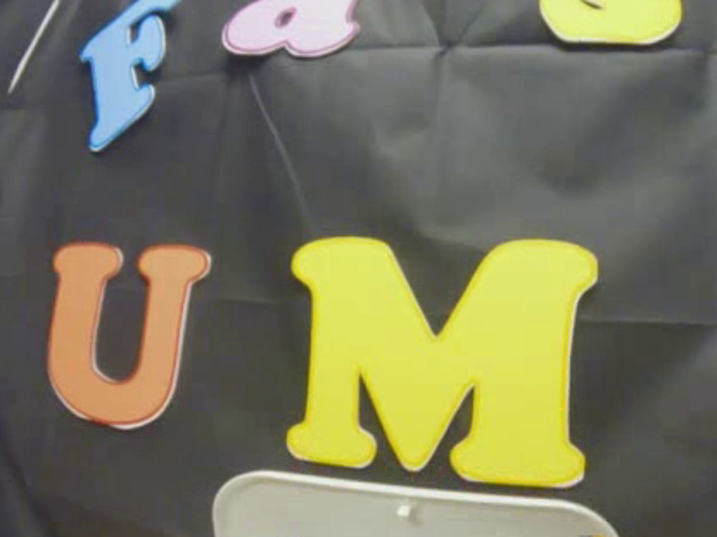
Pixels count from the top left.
The distance between the lens and the point at [577, 480] is 51.8 cm.
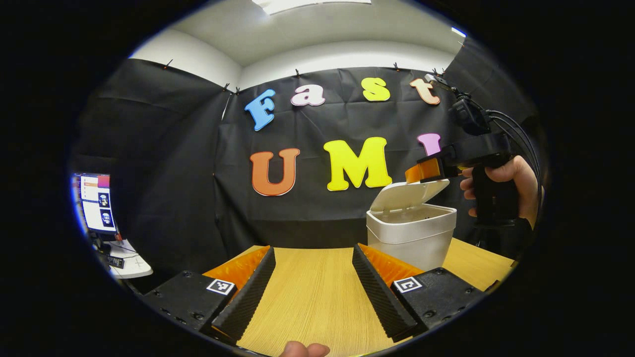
The distance between the lens and the white garbage bin @ [412, 237] is 23.3 cm.
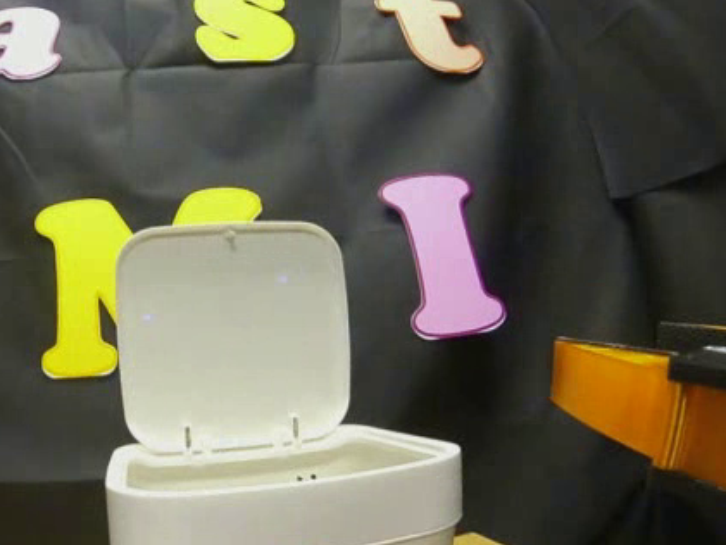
The distance between the lens and the point at [209, 428] is 38.6 cm.
